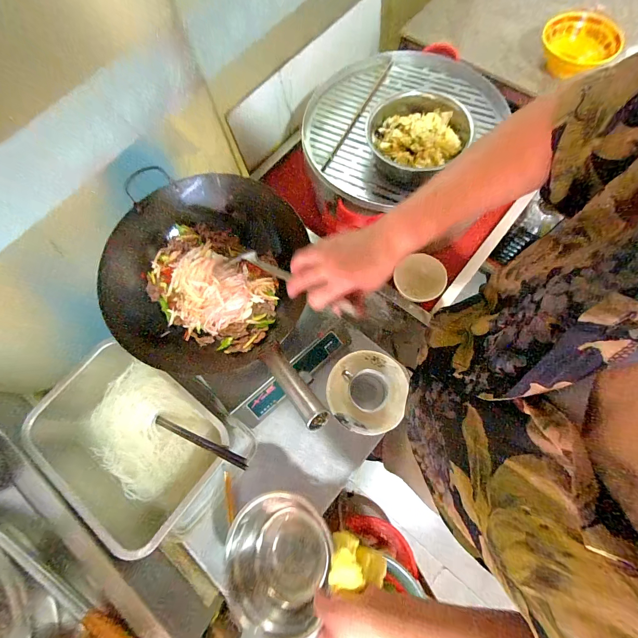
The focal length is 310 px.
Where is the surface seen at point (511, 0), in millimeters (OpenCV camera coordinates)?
(590, -975, 949)

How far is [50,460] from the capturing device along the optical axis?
602 mm

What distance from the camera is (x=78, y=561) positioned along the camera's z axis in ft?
1.72

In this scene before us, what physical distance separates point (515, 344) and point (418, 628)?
0.37 metres

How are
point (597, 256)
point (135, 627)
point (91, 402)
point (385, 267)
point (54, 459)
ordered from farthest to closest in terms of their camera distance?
point (91, 402)
point (54, 459)
point (135, 627)
point (385, 267)
point (597, 256)

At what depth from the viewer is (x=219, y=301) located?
0.59 meters

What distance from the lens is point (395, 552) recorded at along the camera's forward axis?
1.04 meters

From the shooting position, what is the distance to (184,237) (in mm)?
636

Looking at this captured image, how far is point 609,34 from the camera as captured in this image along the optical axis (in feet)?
2.49

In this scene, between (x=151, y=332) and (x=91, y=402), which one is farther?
(x=91, y=402)

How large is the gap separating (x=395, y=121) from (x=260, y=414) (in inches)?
26.81

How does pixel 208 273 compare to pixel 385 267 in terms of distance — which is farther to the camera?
pixel 208 273

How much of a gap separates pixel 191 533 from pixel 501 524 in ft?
2.19

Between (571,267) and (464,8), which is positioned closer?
(571,267)

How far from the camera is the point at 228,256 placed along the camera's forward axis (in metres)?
0.66

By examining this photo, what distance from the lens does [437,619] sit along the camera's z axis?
37.6 cm

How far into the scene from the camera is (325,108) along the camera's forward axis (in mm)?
716

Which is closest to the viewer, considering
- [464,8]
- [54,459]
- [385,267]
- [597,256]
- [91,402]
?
[597,256]

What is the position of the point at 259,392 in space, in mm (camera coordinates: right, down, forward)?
(-122, 152, 642)

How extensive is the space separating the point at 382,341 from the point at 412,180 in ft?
1.19

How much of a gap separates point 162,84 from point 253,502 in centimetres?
81.3

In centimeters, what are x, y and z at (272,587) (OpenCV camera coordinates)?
(-7.7, 44.6, 51.6)

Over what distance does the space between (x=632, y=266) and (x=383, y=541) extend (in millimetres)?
1190
